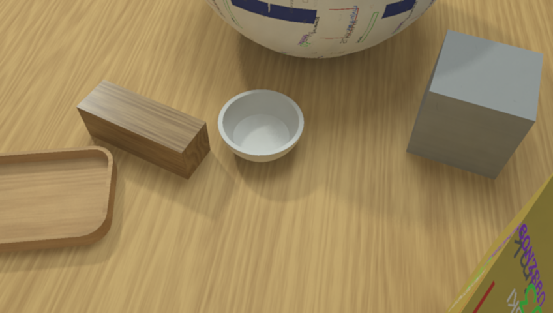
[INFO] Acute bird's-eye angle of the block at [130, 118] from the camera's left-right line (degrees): 27
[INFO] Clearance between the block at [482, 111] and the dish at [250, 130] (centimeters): 6
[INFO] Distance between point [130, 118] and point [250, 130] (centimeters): 7
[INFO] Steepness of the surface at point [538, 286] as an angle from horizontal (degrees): 54
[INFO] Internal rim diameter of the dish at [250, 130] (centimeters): 5
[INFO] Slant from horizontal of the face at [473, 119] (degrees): 90
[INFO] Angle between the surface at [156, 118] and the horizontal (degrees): 0
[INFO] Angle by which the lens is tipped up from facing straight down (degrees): 36
